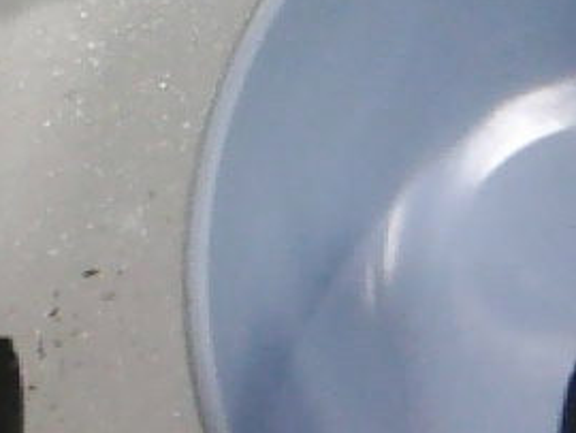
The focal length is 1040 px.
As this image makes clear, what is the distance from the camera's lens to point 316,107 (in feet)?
0.53

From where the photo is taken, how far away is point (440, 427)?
185mm

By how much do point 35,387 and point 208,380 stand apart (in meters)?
0.07

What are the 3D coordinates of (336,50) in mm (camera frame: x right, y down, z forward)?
(7, -25, 156)

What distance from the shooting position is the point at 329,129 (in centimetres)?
16.6

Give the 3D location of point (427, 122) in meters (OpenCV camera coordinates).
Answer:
(0.025, -0.017, 0.185)

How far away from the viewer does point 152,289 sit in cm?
19.0

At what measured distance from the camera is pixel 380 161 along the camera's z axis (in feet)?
0.60

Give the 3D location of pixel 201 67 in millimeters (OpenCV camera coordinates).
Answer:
(-16, -28, 195)

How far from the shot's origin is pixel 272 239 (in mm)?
158

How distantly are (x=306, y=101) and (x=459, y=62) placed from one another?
0.04 metres

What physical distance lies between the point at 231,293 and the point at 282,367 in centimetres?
2.6

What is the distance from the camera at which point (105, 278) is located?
0.19m

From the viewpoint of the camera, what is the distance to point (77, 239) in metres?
0.19

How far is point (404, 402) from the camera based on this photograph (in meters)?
0.19

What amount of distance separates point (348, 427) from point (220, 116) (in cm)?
6.6

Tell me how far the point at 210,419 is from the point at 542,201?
88 millimetres

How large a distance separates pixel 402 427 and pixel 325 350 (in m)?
0.02
